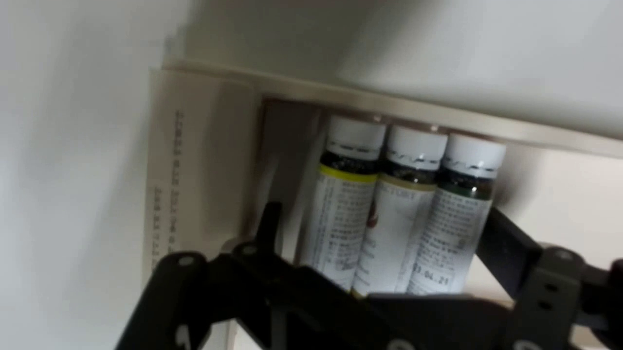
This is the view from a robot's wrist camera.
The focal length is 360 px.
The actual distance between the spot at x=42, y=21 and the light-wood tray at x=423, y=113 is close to 145 millimeters.
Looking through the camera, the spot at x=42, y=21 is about 133 millimeters away.
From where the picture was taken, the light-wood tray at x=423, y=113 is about 129 millimeters away.
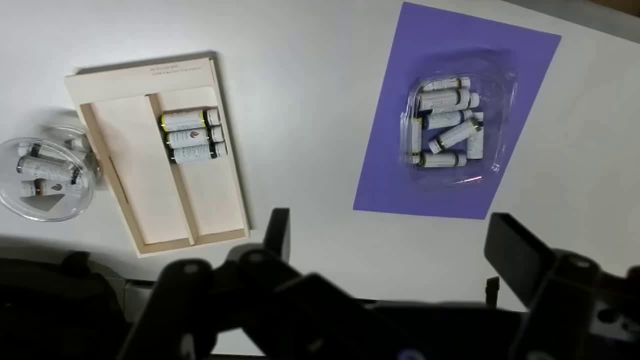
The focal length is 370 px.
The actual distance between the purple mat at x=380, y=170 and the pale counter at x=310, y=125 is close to 140 millimeters.
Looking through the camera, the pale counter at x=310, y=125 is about 556 millimeters away.
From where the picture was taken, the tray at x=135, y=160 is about 540 millimeters away.
